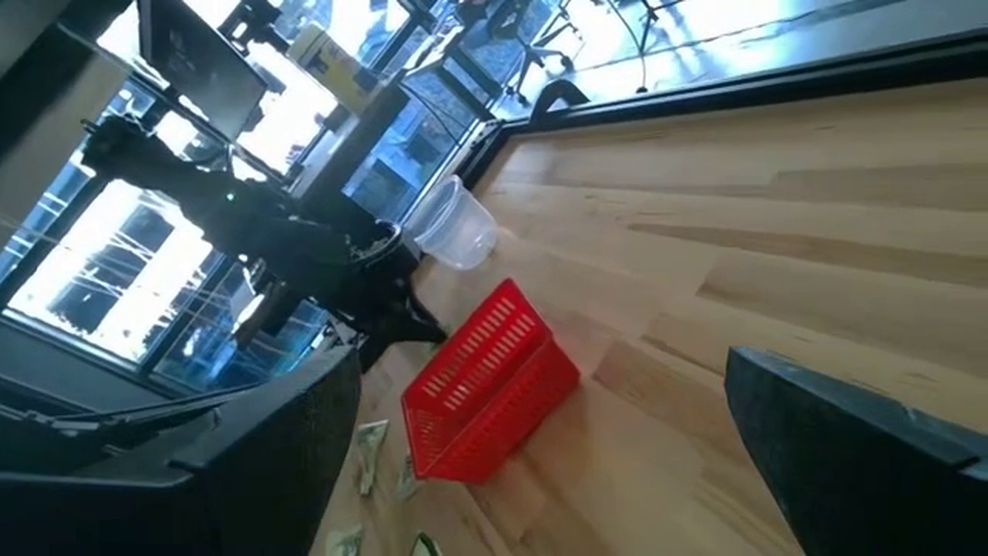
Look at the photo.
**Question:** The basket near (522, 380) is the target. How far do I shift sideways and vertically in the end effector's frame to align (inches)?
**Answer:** 0.2 to the right, 5.5 down

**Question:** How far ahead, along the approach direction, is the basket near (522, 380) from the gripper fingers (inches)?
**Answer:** 8.7

